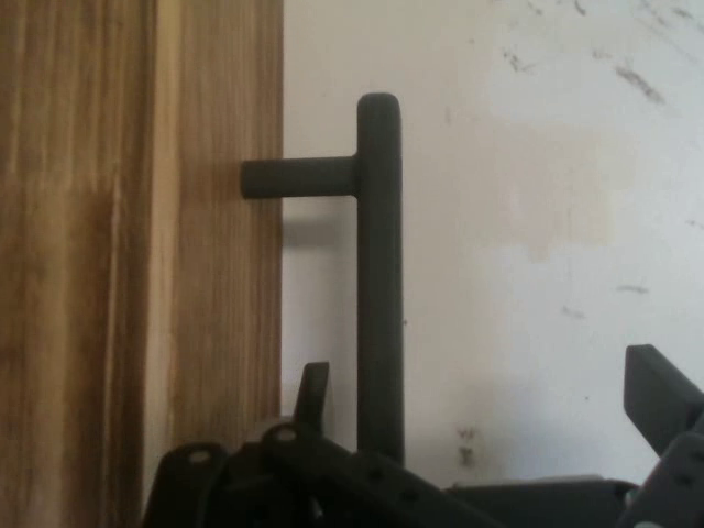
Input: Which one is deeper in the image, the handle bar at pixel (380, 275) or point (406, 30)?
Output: Point (406, 30)
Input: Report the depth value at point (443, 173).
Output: 0.283 m
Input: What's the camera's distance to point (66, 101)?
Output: 0.162 m
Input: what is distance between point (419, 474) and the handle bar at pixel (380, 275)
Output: 0.104 m
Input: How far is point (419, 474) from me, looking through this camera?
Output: 0.272 m
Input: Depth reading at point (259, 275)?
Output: 0.251 m
